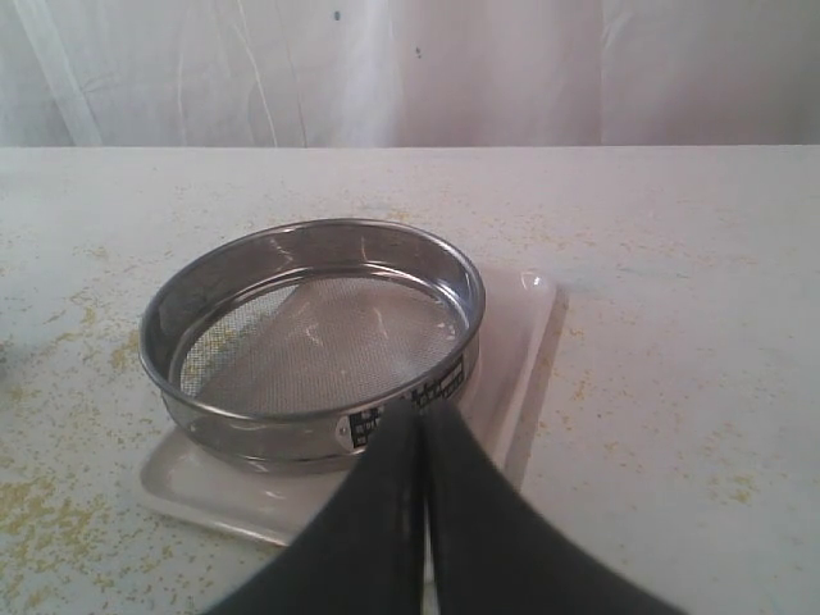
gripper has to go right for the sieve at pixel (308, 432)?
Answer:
No
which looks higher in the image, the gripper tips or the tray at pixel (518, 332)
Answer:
The tray at pixel (518, 332)
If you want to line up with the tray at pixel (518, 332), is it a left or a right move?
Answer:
right
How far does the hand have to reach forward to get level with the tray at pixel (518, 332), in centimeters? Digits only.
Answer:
28.6
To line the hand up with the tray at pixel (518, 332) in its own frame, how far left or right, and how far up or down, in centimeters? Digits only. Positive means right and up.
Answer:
[7.6, -10.8]
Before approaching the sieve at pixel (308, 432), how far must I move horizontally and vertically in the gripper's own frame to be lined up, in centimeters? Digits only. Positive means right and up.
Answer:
[-4.8, -10.3]
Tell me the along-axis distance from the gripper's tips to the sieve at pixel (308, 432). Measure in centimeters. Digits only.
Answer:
16.3
